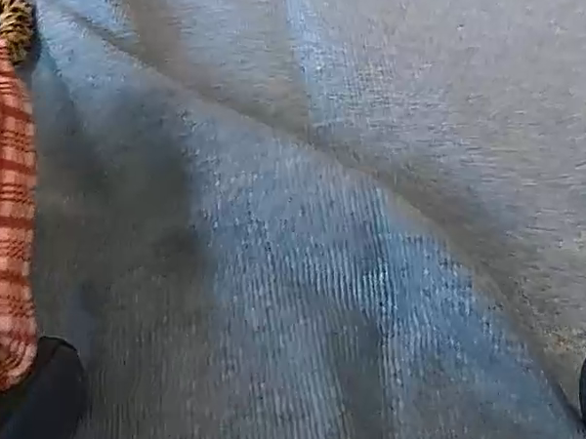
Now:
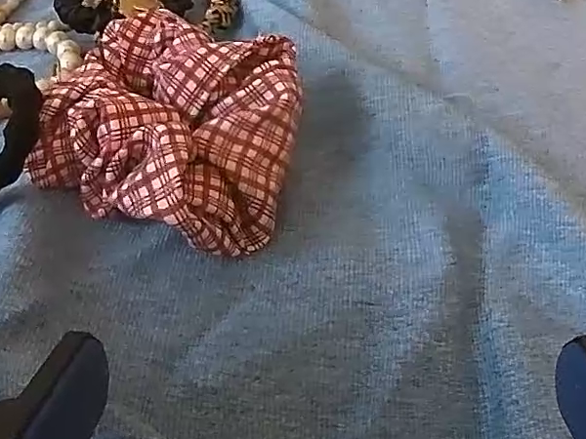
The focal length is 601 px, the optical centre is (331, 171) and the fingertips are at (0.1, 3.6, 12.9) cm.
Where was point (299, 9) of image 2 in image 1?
[108, 23]
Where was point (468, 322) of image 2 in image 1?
out of view
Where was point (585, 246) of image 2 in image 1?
[525, 357]
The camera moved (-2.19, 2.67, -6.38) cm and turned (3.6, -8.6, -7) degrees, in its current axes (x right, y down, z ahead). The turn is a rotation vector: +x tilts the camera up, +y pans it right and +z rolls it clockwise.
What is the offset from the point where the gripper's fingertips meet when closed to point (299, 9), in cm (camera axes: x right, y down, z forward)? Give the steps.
Same point in image 1: (108, 23)
Lens distortion: too large to triangulate
Depth by eye ≈ 24.8 cm
Right of the camera ≈ -1.4 cm
Down from the camera ≈ -6.9 cm
Offset = (right, down, depth) - fingertips = (-1.4, -6.9, 24.8) - (0.1, 3.6, 12.9) = (-1.5, -10.5, 11.9) cm
Between the fingers? no
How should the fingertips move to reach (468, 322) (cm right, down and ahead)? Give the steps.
Same point in image 1: out of view, so can't triangulate
Depth by eye ≈ 15.7 cm
Right of the camera ≈ 3.7 cm
Down from the camera ≈ 4.1 cm
Offset = (right, down, depth) - fingertips = (3.7, 4.1, 15.7) - (0.1, 3.6, 12.9) = (3.6, 0.5, 2.8) cm
Between the fingers? no
